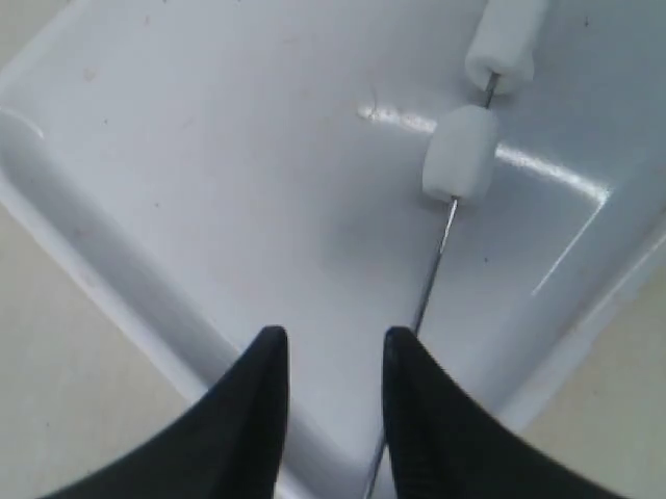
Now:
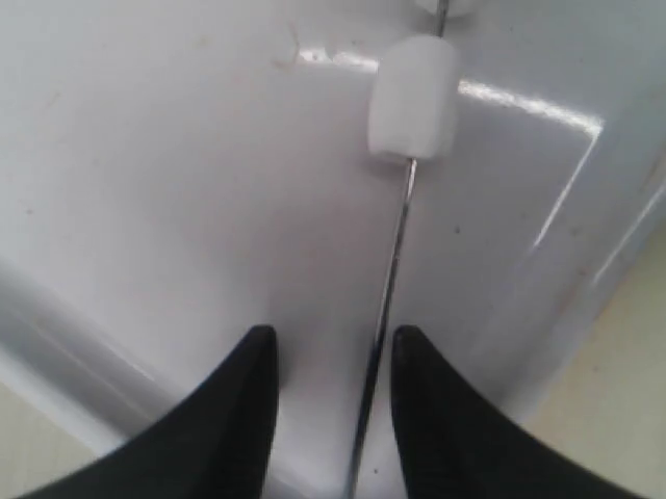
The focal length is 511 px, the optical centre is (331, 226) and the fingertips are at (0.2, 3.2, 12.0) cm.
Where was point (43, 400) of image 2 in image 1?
[154, 352]
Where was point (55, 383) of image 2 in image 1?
[164, 339]
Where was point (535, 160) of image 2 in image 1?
[552, 213]
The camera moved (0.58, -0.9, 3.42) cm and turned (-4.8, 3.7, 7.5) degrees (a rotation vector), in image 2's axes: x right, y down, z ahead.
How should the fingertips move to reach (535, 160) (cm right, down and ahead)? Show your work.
Match in image 1: (552, 213)
Lens distortion: small
Without the rotation = (552, 213) rotated by (4.8, -3.7, -7.5) degrees = (509, 145)
Parallax in x = 509 − 535 = -26 px
Pixels from centre = 509 − 331 = 178 px
Depth = (focal length × move right − pixels from centre × move ahead) / parallax = (511 × 0.58 − 178 × 3.42) / (-26) = (296.38 − 608.76) / (-26) = -312.38 / (-26) = 12.0 cm
Right of the camera = (x − centre x) × depth / focal length = (535 − 331) × 12.0 / 511 = 4.8 cm
Down from the camera = (y − centre y) × depth / focal length = (160 − 226) × 12.0 / 511 = -1.5 cm
Offset = (right, down, depth) − fingertips = (4.8, -1.5, 12.0) − (0.2, 3.2, 12.0) = (4.6, -4.7, 0.0) cm
Would the fingertips close on that exact spot? no
